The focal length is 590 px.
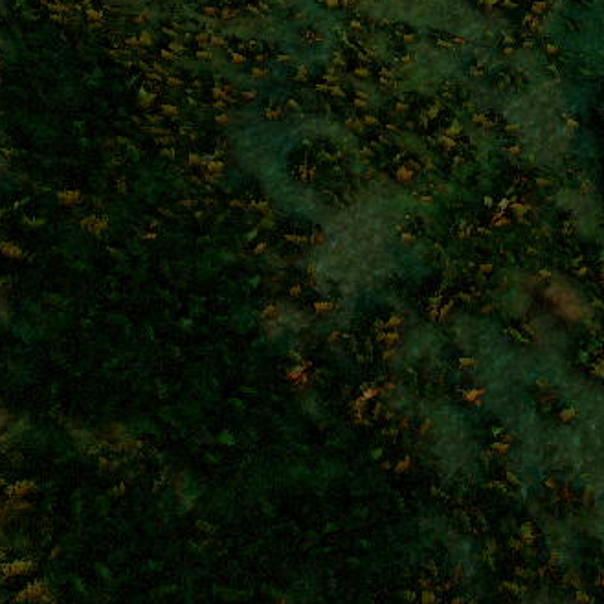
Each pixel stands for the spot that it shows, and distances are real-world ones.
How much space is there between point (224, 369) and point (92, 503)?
2109 millimetres

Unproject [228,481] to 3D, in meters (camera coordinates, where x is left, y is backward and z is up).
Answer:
(0.85, -7.85, -2.18)

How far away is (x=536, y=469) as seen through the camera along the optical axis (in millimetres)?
8921

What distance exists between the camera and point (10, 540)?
6964 mm

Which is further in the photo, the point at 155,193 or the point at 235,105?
the point at 235,105

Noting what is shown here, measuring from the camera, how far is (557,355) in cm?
939

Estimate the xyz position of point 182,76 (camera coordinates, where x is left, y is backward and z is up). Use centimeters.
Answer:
(207, -1028, 402)

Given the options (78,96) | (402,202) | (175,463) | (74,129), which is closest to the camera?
(175,463)

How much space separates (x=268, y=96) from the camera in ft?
34.4

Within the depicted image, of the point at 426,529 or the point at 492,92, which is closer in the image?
the point at 426,529

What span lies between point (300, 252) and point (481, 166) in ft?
13.9

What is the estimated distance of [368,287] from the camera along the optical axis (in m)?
9.68

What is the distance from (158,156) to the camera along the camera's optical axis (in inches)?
362

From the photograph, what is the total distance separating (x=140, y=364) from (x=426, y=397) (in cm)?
418

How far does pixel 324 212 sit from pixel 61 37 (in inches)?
195

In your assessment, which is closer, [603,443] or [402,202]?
[603,443]

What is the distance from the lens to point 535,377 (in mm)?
9305

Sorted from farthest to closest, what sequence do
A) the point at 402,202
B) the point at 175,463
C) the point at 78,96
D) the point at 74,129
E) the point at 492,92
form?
the point at 492,92 → the point at 402,202 → the point at 78,96 → the point at 74,129 → the point at 175,463

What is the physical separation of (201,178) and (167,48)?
2.85 metres

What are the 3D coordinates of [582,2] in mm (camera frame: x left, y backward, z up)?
(-6326, -11814, 6733)

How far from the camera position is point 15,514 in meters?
7.04

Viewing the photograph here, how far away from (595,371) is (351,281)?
4.17m

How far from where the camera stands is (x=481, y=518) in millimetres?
8694
